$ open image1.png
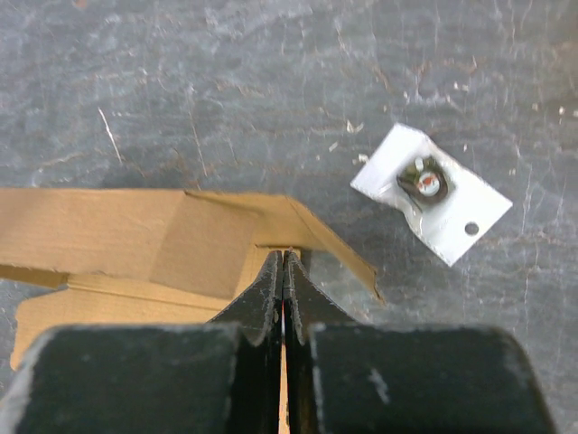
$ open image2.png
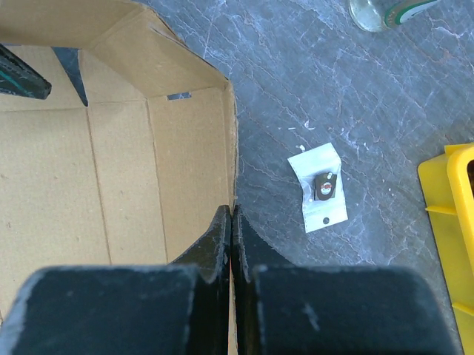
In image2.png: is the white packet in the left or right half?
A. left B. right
B. right
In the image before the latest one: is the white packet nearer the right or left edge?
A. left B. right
B. right
